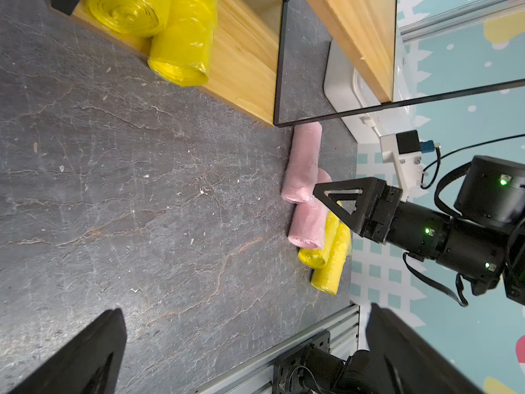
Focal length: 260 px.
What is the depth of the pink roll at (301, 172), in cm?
42.0
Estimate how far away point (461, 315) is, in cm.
55.9
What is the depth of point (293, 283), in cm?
45.1
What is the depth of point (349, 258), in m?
0.65
